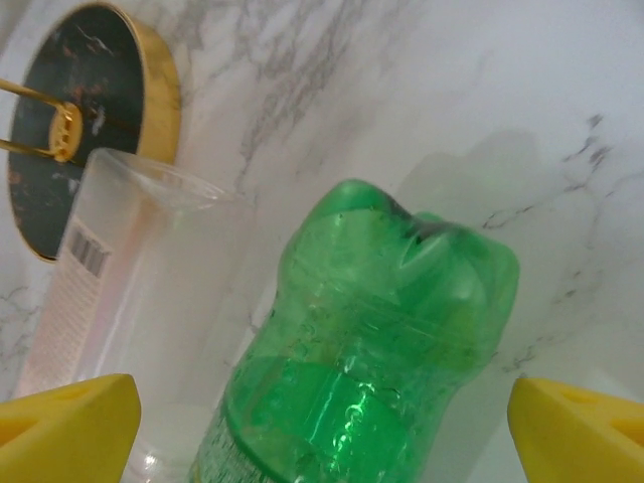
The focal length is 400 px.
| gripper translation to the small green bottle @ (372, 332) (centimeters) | 1 to the right, 2 up, 0 forward |
